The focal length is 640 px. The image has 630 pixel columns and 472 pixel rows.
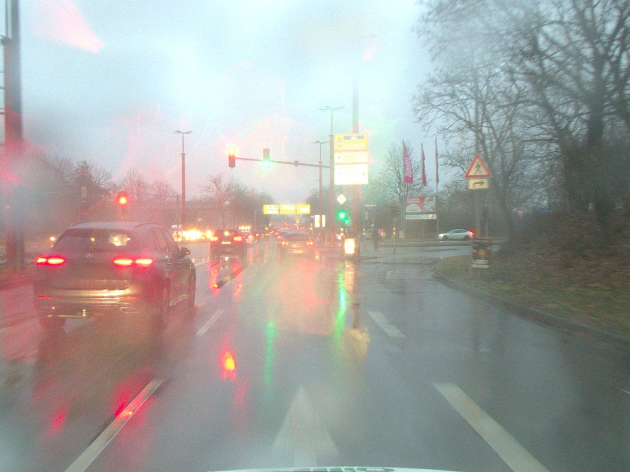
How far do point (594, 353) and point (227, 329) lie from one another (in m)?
5.19

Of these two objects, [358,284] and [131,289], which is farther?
[358,284]

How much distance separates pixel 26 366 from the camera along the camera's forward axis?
8281 millimetres

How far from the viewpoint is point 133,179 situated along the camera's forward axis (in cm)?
868

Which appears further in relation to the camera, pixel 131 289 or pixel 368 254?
pixel 368 254

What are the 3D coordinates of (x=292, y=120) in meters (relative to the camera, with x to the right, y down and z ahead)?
(-1.34, -6.59, 37.81)

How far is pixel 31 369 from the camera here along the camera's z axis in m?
8.20

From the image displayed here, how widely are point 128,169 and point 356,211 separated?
29.9 meters

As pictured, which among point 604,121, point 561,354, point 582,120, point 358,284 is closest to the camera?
point 561,354

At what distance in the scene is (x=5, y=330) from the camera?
8252 mm

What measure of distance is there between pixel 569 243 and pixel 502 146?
4.33 m

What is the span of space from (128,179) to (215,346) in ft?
8.13

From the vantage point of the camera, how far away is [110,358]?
8269 millimetres

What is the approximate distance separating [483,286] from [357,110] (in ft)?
74.4

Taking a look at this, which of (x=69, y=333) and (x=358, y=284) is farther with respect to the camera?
(x=358, y=284)

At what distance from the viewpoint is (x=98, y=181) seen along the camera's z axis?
858 centimetres

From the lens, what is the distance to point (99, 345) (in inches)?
322

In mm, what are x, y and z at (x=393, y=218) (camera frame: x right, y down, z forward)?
(4680, -999, 37977)

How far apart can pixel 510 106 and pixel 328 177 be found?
63.9 ft

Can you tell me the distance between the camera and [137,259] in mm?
8697

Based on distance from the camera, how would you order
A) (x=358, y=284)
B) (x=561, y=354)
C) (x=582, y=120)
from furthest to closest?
(x=358, y=284) → (x=582, y=120) → (x=561, y=354)

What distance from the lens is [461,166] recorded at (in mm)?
19796

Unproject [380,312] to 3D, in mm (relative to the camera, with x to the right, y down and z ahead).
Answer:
(3706, 4108, 35989)
